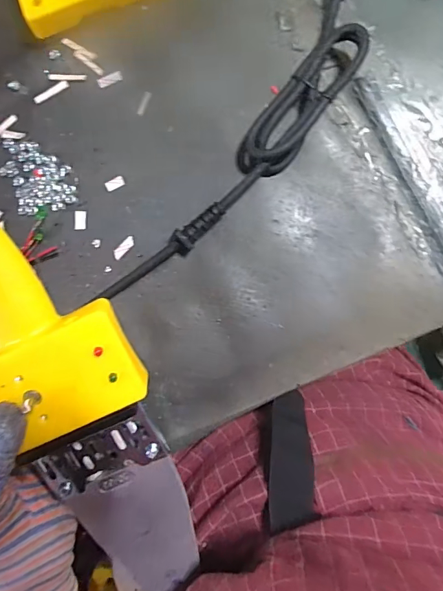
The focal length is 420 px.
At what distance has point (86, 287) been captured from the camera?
11.98 inches

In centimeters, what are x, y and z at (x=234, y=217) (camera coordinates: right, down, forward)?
(0.7, -5.7, 29.8)

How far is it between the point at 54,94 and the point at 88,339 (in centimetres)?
20.0

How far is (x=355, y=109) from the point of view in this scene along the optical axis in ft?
0.954

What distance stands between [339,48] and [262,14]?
6.0 cm

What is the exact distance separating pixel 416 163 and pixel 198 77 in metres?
0.162

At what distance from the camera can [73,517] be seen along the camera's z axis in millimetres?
281

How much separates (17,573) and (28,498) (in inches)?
1.47

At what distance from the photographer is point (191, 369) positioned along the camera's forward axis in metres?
0.303

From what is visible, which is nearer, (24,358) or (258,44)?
(24,358)

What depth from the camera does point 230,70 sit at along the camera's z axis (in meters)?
0.294

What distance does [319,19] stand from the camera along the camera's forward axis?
0.290m

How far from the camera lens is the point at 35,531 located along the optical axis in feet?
0.824

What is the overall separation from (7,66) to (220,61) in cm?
17.2

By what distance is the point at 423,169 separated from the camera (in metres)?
0.289

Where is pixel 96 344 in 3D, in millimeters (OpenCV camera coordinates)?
(-71, 25, 230)

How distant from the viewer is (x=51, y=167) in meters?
0.301

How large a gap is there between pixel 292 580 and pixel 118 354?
0.144 metres

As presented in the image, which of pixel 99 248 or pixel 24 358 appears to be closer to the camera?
pixel 24 358

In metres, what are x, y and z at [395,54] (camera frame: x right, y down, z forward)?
(0.117, -0.168, 0.290)
